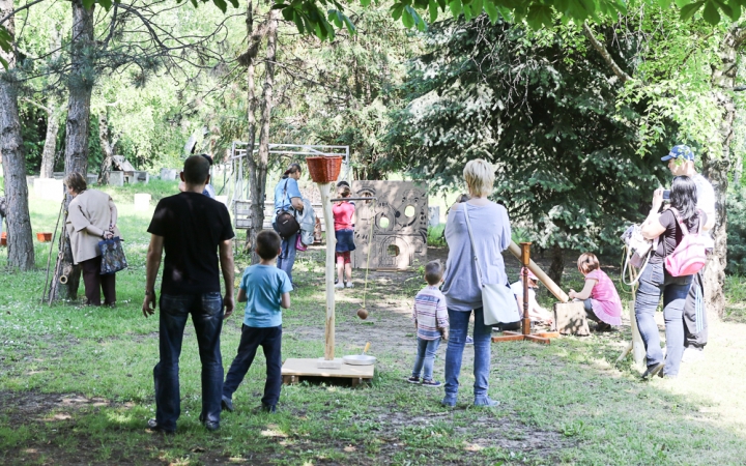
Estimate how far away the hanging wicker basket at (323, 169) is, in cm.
632.8
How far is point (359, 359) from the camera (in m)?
6.89
